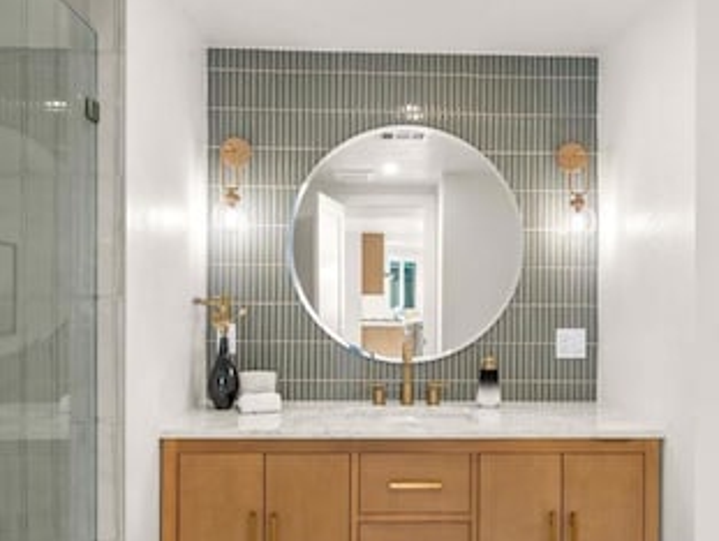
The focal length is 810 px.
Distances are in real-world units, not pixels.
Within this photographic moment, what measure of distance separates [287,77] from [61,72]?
131cm

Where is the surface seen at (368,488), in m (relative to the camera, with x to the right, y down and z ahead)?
(0.03, 0.67, 2.47)

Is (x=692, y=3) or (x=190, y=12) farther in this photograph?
(x=190, y=12)

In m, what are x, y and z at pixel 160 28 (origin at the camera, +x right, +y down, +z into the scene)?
(-0.59, -0.72, 2.51)

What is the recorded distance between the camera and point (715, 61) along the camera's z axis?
2249mm

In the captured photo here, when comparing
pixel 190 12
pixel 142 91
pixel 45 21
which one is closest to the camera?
pixel 45 21

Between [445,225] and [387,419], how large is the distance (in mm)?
853

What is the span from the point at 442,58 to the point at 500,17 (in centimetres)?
45

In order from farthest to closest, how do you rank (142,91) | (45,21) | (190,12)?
(190,12), (142,91), (45,21)

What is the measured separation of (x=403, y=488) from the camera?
247cm

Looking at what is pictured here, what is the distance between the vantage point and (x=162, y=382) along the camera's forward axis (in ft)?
8.32

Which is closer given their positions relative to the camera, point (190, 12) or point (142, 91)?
point (142, 91)

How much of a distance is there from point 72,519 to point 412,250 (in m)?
1.61

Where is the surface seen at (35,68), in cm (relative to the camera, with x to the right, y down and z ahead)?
(-72, -45, 189)

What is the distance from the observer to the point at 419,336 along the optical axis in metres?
3.17

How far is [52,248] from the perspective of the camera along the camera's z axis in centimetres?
196

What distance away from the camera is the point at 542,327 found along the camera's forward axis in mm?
3177

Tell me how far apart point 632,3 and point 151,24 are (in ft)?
4.93

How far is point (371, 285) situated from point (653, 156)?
1.16 m

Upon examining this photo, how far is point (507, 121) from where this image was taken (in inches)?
127

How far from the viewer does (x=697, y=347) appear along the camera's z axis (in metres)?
2.20

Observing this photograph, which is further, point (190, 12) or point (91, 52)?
point (190, 12)

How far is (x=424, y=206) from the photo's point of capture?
3181 mm
